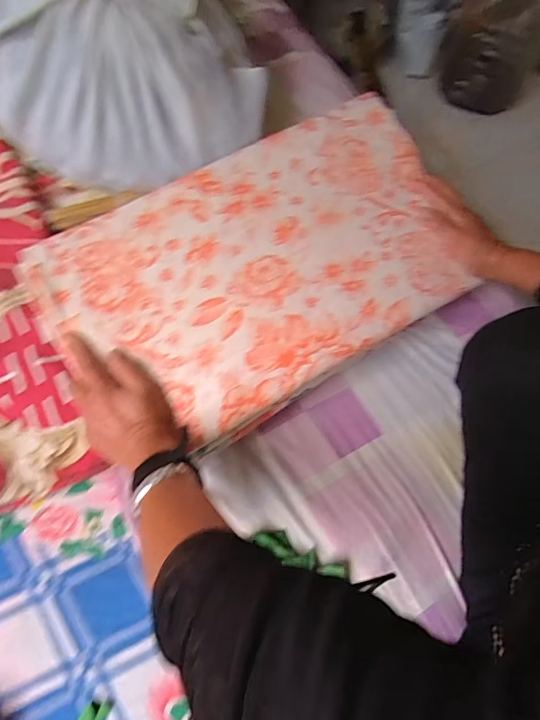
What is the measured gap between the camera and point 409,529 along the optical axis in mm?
487

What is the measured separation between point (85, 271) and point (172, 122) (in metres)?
0.204

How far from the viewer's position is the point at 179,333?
0.480 meters

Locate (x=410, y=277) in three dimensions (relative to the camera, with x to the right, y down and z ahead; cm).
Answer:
(17.1, -10.0, 51.8)

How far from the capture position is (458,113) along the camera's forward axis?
162.0 centimetres

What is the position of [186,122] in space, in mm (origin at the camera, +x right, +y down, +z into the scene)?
(-99, -282, 506)

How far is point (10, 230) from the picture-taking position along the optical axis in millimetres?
557

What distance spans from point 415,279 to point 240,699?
45.9 cm

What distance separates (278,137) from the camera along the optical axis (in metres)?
0.562

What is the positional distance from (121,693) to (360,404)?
403 mm

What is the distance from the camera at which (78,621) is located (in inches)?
18.31

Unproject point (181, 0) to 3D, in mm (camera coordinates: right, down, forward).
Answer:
(-100, -409, 485)

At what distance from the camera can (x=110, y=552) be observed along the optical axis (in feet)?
1.599

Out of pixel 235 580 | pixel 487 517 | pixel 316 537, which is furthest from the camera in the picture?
pixel 316 537

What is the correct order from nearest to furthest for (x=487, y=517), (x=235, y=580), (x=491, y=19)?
(x=235, y=580), (x=487, y=517), (x=491, y=19)

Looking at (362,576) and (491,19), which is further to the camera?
(491,19)

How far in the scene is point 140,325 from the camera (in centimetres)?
48.2

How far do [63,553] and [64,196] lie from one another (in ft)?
1.557

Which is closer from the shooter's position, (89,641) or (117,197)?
(89,641)

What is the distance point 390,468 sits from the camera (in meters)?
0.510

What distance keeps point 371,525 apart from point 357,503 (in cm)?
2.7

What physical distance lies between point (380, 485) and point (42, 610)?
400 mm

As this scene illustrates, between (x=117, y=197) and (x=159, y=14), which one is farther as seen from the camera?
(x=117, y=197)
